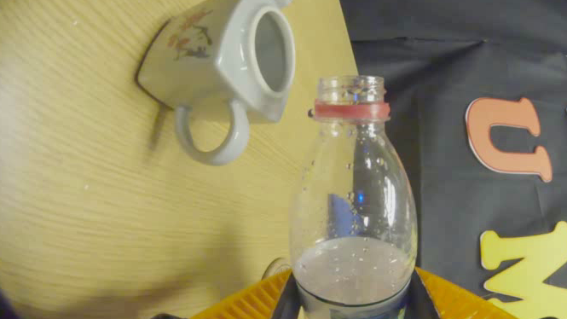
Depth reading at pixel 345,290, in metres? Tell me briefly. -> The depth is 0.103 m.
How far does pixel 517,160 lie from the point of view of this shot, in metres? Tell me briefly. -> Depth: 0.565 m.
i need the depth for pixel 491,272
Use metres. Tell me briefly. -> Depth: 0.484 m.
